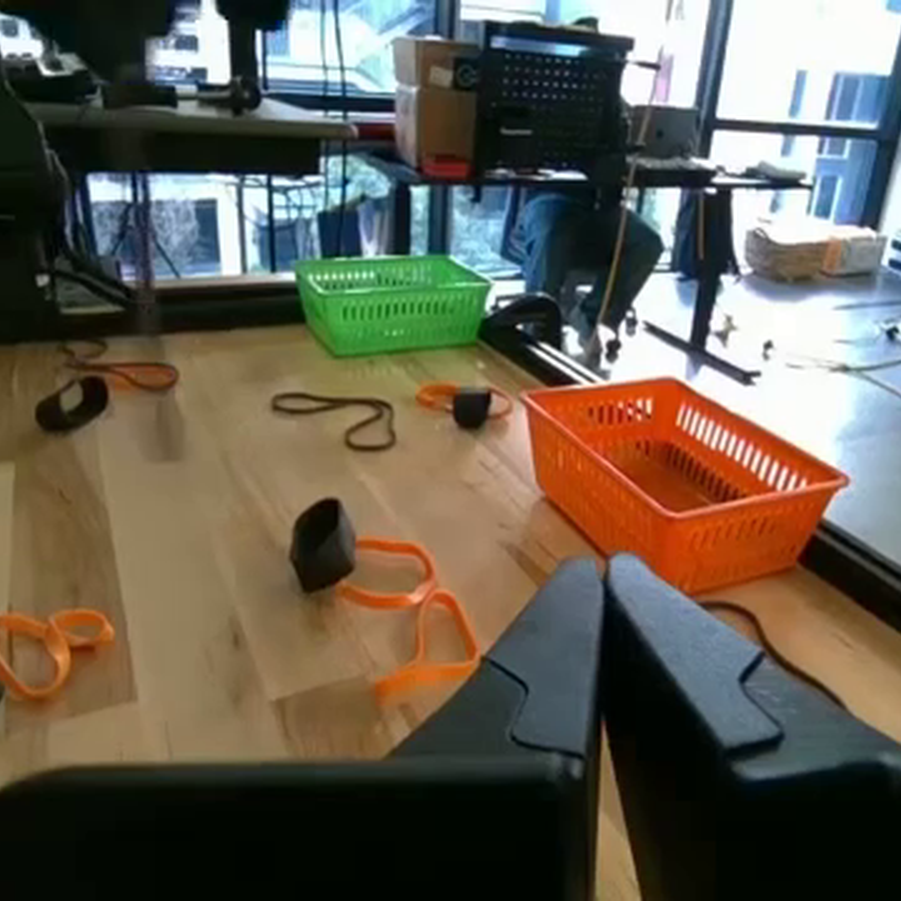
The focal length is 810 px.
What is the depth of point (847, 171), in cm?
527.1
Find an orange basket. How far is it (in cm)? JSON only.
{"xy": [684, 489], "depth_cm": 48.5}
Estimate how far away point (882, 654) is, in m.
0.36
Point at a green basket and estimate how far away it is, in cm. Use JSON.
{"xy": [406, 301], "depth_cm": 66.0}
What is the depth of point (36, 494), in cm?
42.9
